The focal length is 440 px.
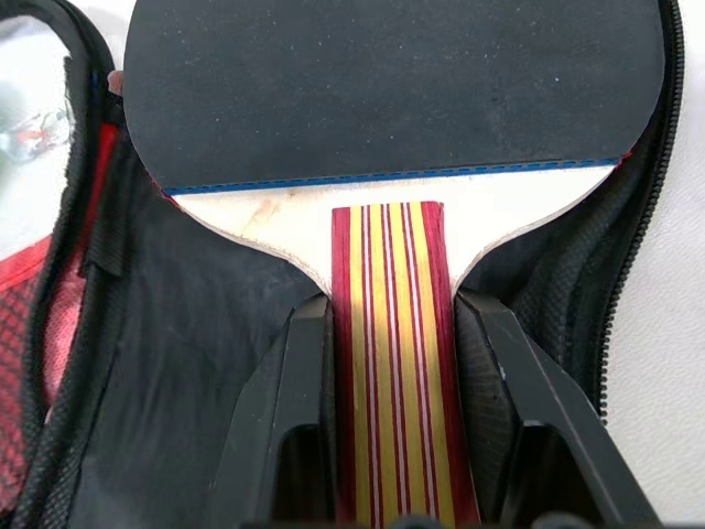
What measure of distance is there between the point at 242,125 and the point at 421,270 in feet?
0.20

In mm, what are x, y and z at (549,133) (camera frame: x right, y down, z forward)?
(49, -31, 103)

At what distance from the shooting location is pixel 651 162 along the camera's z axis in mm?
116

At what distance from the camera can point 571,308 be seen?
100mm

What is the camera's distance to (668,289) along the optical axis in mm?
109

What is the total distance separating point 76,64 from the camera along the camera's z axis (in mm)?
162

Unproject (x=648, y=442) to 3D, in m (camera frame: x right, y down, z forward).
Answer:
(0.069, 0.041, 0.098)

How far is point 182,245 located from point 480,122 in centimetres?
9.2

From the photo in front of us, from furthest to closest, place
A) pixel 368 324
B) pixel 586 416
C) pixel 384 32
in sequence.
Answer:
pixel 384 32 > pixel 368 324 > pixel 586 416

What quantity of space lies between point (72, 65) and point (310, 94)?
11.1 cm

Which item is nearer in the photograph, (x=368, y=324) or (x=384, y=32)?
(x=368, y=324)

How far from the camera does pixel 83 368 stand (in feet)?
0.39

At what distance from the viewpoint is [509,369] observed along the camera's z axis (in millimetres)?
64

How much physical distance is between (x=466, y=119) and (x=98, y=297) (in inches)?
4.49

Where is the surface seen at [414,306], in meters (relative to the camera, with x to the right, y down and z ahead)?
(0.014, 0.008, 0.085)

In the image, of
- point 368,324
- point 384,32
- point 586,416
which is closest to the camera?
point 586,416

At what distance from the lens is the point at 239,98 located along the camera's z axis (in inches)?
4.58

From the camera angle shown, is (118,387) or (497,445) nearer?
(497,445)

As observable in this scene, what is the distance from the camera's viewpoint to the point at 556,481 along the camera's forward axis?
5.8cm

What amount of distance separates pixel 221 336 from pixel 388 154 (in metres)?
0.07

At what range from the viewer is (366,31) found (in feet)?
0.38

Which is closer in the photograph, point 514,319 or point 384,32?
point 514,319

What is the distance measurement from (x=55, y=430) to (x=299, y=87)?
10.9 centimetres
